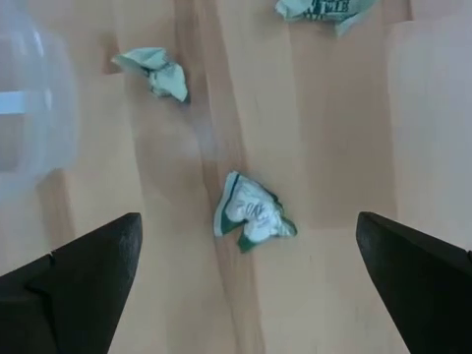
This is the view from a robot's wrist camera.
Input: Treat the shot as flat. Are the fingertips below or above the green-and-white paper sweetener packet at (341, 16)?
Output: Below
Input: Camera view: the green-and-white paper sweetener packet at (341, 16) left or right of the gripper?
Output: Right
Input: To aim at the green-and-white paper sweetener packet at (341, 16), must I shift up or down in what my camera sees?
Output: Up
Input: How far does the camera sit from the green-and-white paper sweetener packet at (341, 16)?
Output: 15.1cm
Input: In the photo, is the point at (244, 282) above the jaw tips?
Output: No
